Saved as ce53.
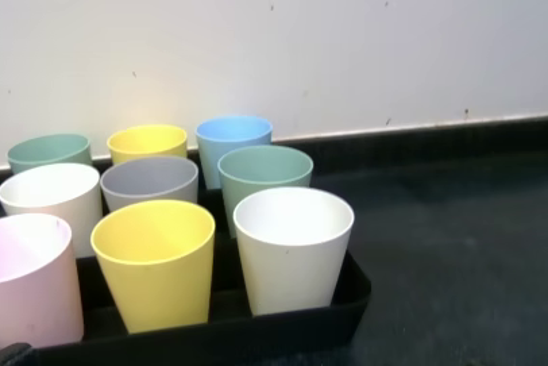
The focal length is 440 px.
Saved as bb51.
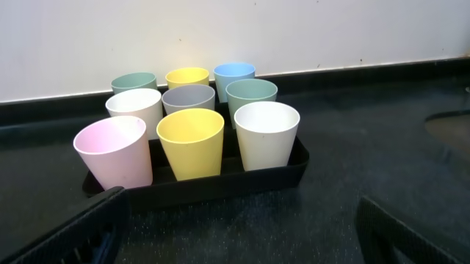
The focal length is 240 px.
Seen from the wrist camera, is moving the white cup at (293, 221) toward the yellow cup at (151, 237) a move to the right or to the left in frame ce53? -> left
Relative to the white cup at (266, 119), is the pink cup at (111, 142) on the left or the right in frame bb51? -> left
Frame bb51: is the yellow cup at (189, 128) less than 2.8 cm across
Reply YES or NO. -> NO
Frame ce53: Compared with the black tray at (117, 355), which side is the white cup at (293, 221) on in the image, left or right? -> right
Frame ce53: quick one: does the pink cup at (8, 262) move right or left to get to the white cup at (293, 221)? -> right
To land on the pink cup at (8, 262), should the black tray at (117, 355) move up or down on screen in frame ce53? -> up
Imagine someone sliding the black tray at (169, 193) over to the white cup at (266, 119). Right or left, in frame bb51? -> right
